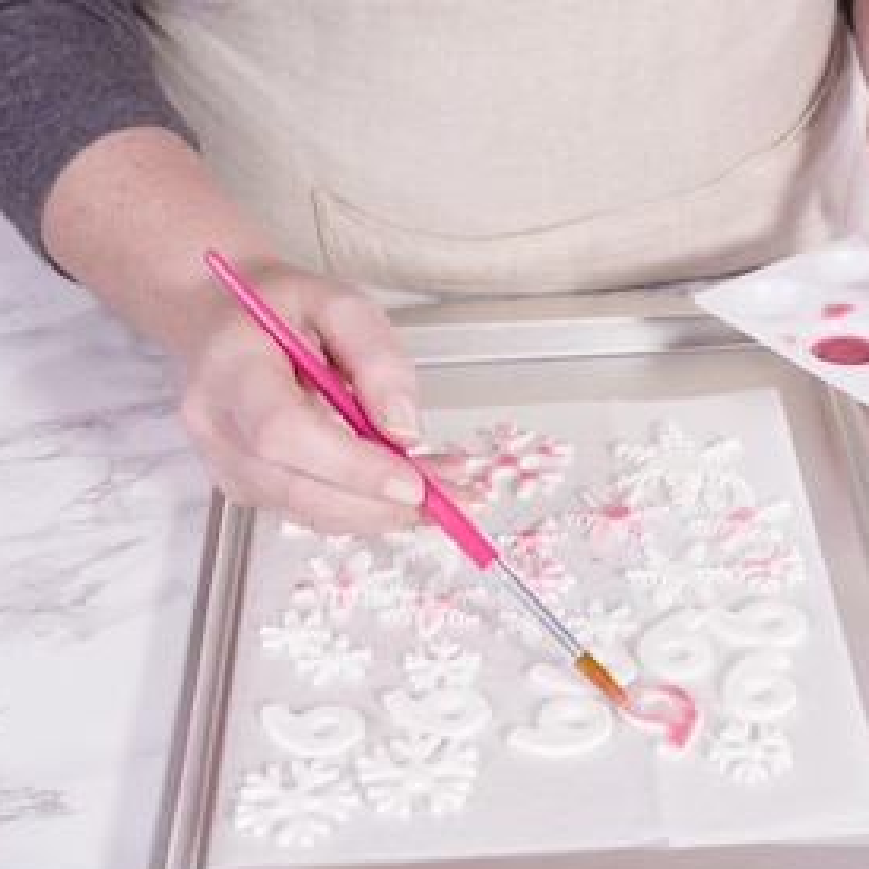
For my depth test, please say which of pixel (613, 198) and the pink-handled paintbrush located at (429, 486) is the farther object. pixel (613, 198)
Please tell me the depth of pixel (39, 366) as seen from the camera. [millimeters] ~965 millimeters
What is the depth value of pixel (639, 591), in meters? ~0.834 meters
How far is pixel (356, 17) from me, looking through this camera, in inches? ~37.3 inches
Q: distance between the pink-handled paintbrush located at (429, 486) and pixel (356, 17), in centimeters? ~20.1 centimeters
